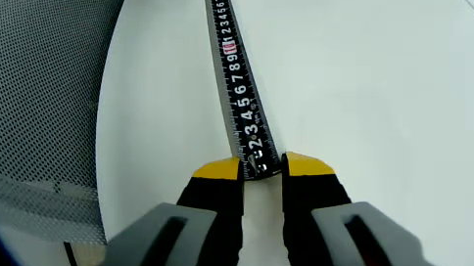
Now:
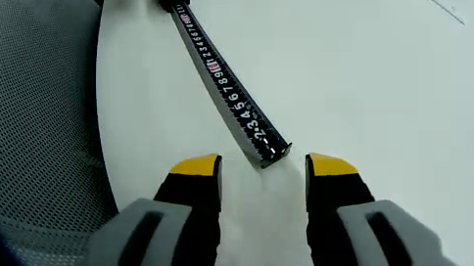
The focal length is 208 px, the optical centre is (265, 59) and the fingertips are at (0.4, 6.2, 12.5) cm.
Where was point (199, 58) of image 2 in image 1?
[215, 34]
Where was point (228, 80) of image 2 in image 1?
[240, 67]
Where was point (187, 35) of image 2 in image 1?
[211, 7]
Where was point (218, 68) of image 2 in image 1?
[234, 50]
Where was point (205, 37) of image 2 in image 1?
[230, 12]
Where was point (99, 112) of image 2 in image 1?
[104, 77]
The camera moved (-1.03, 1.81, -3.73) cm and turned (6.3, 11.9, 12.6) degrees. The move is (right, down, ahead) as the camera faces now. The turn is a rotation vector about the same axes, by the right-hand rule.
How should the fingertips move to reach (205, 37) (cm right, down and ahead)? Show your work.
Match in image 1: (230, 12)
Lens distortion: too large to triangulate
Estimated depth: about 22.5 cm
Right of the camera: about -6.8 cm
Down from the camera: about -2.4 cm
From the fingertips = (right, down, depth) - fingertips = (-6.8, -2.4, 22.5) - (0.4, 6.2, 12.5) = (-7.2, -8.6, 10.0) cm
Is that point where the fingertips would close? no
